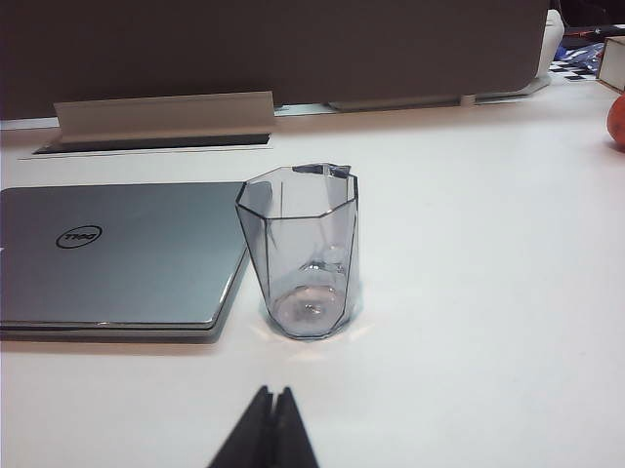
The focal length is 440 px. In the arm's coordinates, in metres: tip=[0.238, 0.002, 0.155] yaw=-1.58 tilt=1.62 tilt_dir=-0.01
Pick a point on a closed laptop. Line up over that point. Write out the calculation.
Closed laptop: at (118, 255)
Where the gripper would land: below the picture
Error right in the picture ≈ -0.176 m
Error up in the picture ≈ 0.259 m
Picture right, in the arm's axes = (cos(yaw), sin(yaw)) = (cos(-1.58), sin(-1.58)) = (-0.009, -1.000)
Picture up, in the arm's axes = (-sin(yaw), cos(yaw)) = (1.000, -0.009)
Move = error right · picture right + error up · picture up = -0.176 · (-0.009, -1.000) + 0.259 · (1.000, -0.009) = (0.261, 0.174) m
Target = tip + move = (0.238, 0.002) + (0.261, 0.174) = (0.499, 0.176) m
Distance to move = √(0.261² + 0.174²) = 0.314 m
Lined up before moving (within 0.02 m)? 0.314 ≥ 0.02, so no
